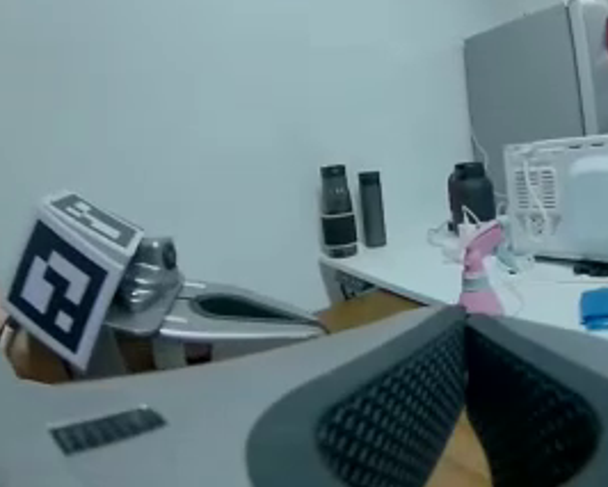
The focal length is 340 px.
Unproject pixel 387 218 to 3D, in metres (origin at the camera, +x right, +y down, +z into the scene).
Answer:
(0.264, -0.076, 1.125)

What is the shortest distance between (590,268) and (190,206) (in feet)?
2.952

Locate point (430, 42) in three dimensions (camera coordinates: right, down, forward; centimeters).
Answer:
(42.7, -74.5, 108.3)

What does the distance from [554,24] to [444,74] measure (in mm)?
470

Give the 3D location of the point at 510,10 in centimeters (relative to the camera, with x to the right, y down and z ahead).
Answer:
(94.2, -114.0, 121.5)

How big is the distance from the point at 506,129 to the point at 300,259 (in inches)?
33.24

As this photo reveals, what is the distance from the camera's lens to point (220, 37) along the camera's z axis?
0.855m

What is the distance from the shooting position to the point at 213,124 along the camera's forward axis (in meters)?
0.898

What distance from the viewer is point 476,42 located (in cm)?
105.6

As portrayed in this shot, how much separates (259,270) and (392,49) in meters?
0.817

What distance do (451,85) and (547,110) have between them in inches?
16.24

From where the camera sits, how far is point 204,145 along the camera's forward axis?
2.956 feet

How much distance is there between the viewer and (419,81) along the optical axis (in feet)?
3.580

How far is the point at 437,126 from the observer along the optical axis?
115.2 cm

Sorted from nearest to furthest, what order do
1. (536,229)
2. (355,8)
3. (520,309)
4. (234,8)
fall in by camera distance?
(520,309), (536,229), (234,8), (355,8)

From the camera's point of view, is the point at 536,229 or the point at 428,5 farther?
the point at 428,5

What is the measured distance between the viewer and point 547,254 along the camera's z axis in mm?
583

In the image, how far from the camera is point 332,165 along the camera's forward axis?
0.942 m

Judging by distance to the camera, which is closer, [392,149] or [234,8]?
[234,8]

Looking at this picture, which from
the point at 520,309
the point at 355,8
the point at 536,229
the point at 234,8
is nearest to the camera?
the point at 520,309

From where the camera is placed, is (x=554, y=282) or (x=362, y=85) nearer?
(x=554, y=282)

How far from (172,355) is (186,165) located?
759 mm

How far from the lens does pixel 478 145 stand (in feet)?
3.927
